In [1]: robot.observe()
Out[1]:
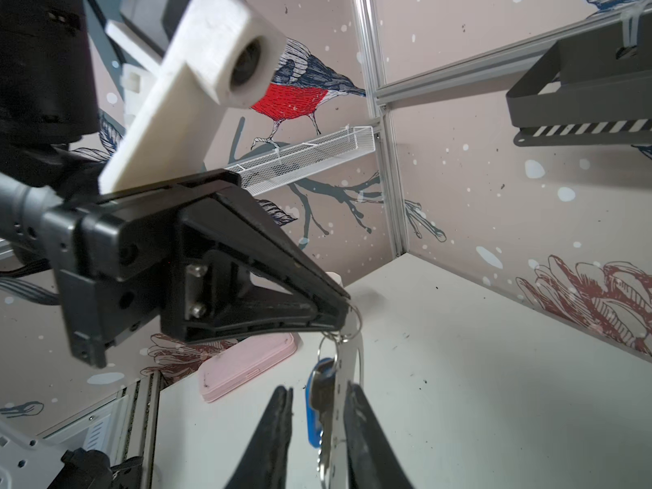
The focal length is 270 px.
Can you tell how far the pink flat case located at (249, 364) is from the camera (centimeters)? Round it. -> 55 cm.
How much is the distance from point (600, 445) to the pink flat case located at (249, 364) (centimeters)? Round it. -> 53 cm.
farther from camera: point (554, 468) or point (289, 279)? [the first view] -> Point (554, 468).
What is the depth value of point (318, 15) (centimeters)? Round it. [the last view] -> 61 cm.
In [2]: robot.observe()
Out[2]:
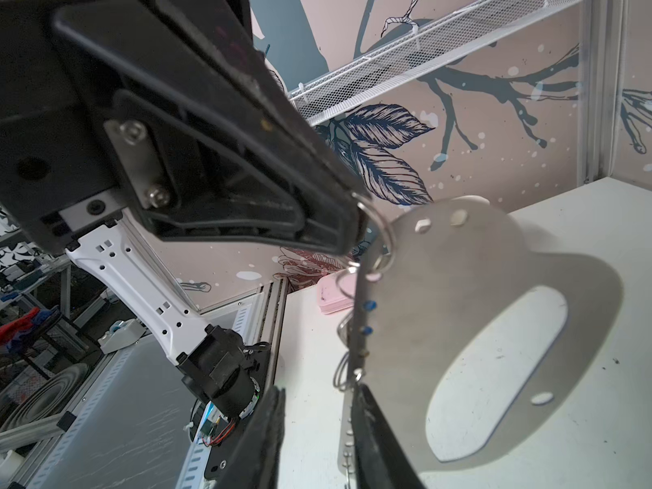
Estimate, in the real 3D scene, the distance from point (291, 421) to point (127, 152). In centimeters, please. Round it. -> 43 cm.
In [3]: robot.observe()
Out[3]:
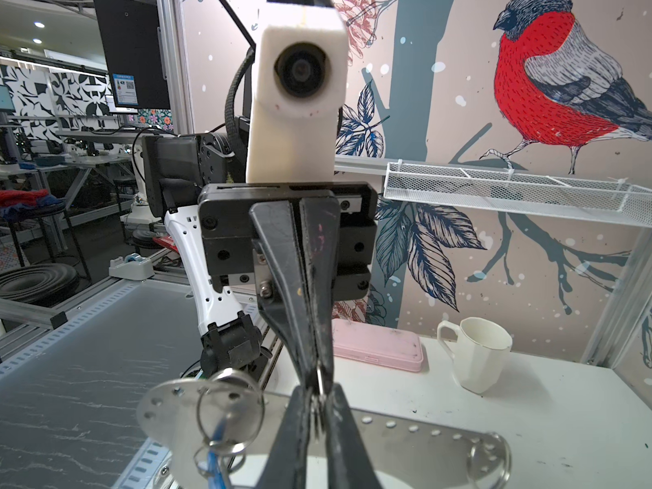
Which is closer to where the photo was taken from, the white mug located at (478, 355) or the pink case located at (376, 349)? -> The white mug.
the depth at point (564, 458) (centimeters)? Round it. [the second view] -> 27 cm.
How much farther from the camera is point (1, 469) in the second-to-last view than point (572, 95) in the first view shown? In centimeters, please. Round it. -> 27 cm.
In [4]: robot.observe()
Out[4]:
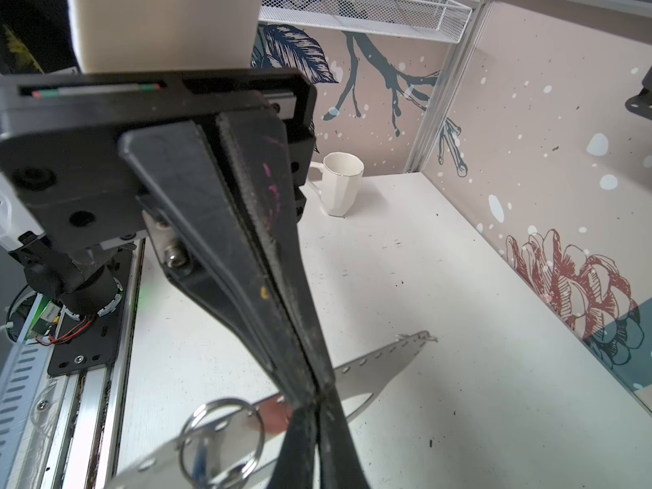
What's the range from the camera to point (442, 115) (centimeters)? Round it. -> 75 cm.
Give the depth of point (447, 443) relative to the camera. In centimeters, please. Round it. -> 36 cm.
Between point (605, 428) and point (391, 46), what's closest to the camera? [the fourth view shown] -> Point (605, 428).
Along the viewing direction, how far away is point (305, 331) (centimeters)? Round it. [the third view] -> 10 cm.
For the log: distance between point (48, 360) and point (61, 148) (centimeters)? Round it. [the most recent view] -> 44 cm.
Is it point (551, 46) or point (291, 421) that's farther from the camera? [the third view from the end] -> Point (551, 46).
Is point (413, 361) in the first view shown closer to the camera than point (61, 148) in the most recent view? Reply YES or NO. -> NO.
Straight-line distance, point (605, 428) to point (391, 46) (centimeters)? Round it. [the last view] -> 74 cm.
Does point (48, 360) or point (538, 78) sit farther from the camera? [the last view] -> Point (538, 78).
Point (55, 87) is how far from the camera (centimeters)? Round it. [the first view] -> 12 cm.
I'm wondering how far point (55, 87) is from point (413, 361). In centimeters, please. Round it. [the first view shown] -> 54 cm.
